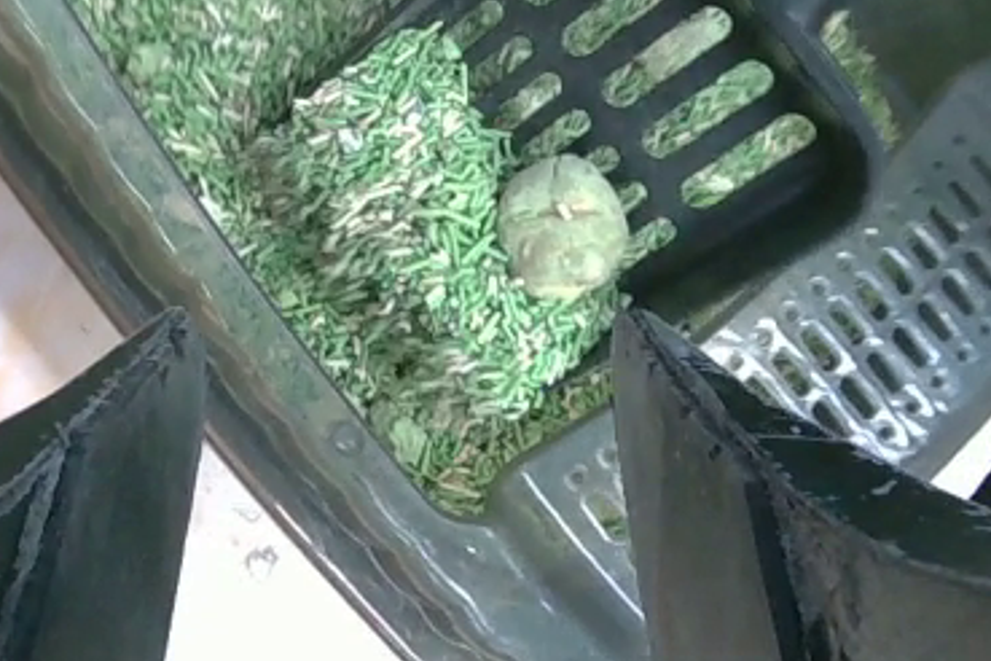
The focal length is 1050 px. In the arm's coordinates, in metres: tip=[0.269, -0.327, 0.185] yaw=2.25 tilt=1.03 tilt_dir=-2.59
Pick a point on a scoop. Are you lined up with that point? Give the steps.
Scoop: pixel (675, 57)
Spot straight below the gripper: (316, 349)
Error right in the image ≈ 0.071 m
Error up in the image ≈ 0.062 m
Image right, in the arm's axes = (cos(yaw), sin(yaw)) = (cos(2.25), sin(2.25)) = (-0.628, 0.778)
Image up, in the arm's axes = (-sin(yaw), cos(yaw)) = (-0.778, -0.628)
Move = error right × image right + error up × image up = 0.071 × (-0.628, 0.778) + 0.062 × (-0.778, -0.628) = (-0.093, 0.016) m
Goal = tip + move = (0.269, -0.327) + (-0.093, 0.016) = (0.176, -0.311) m
Distance to move = √((-0.093)² + 0.016²) = 0.094 m
Lined up (within 0.02 m)? 0.094 ≥ 0.02, so no
